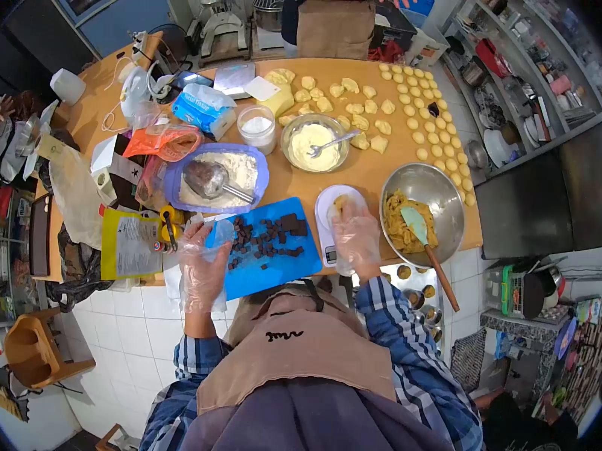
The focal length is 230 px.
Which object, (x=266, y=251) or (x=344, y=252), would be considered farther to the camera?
(x=266, y=251)

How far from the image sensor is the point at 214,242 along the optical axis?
1.132 ft

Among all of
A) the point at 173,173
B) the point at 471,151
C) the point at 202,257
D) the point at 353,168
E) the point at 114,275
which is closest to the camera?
the point at 202,257

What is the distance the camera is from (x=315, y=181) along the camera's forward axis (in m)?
0.605

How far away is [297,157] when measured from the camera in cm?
58.4

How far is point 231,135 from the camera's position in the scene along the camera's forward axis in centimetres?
62.0

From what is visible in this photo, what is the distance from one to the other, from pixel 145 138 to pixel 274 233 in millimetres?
386

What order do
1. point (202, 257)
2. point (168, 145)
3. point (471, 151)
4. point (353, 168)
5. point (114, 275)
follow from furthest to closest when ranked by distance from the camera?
point (471, 151)
point (353, 168)
point (168, 145)
point (114, 275)
point (202, 257)

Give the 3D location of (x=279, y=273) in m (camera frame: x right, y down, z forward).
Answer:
(-0.053, 0.117, 0.556)

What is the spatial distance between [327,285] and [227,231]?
0.999m

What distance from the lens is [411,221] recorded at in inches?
21.89

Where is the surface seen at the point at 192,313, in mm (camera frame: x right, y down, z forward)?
(-164, 134, 306)

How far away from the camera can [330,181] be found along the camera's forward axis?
607 millimetres

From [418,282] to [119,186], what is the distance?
3.425 ft

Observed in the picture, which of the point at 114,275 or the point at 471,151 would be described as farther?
the point at 471,151

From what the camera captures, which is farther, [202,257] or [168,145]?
[168,145]

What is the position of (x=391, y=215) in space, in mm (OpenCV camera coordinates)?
(245, -27, 589)

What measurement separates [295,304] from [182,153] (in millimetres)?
418

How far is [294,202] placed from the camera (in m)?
0.594

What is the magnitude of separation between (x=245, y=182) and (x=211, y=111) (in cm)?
22.5

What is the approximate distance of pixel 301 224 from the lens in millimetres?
581

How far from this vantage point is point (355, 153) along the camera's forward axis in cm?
61.6

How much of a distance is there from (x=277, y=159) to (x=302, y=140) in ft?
0.286
